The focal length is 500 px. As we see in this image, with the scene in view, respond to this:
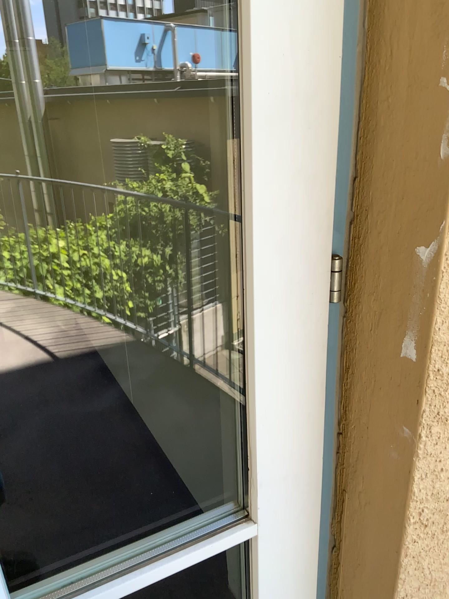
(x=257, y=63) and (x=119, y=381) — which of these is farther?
(x=119, y=381)

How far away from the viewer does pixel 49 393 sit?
2879 mm

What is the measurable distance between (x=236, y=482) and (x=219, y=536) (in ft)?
1.69

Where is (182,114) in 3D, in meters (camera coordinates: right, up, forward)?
(-0.12, 0.52, 1.46)

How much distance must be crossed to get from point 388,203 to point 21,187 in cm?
320

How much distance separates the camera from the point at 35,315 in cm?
365

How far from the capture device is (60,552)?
6.11ft

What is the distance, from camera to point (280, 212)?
0.63 meters

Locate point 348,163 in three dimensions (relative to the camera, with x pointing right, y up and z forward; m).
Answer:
(0.17, 0.17, 0.67)

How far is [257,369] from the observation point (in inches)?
27.2

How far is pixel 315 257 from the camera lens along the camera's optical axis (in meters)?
0.68

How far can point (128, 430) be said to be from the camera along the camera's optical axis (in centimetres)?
254

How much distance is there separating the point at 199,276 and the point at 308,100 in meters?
1.02

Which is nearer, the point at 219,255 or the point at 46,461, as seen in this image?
the point at 219,255

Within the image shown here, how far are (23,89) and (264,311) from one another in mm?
3139

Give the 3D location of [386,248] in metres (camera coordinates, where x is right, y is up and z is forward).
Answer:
(0.21, 0.06, 0.65)

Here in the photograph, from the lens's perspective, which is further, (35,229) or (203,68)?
(35,229)

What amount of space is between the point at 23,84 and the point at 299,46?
10.3ft

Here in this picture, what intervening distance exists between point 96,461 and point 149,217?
121 cm

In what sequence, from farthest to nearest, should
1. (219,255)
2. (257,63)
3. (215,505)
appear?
(215,505), (219,255), (257,63)

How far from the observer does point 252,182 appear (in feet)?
1.98

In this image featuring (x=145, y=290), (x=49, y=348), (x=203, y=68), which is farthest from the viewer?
(x=49, y=348)

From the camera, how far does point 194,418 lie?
1.85 meters
